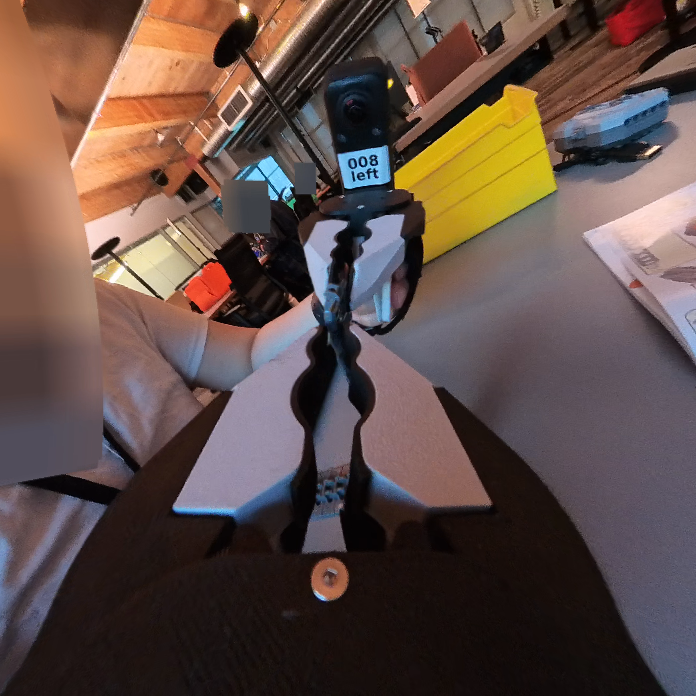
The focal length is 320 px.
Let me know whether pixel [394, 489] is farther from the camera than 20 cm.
No

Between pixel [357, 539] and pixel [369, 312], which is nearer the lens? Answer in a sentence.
That would be pixel [357, 539].

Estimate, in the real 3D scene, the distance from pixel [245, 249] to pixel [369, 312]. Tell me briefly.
256.1 cm

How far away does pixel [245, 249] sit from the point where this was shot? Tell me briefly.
About 257.1 cm.

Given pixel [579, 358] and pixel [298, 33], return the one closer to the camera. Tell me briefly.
Looks like pixel [579, 358].

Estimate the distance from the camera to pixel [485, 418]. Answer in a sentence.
I'd say 21.5 cm.

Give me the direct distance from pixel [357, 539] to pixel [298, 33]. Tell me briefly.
Somewhere around 672.3 cm.

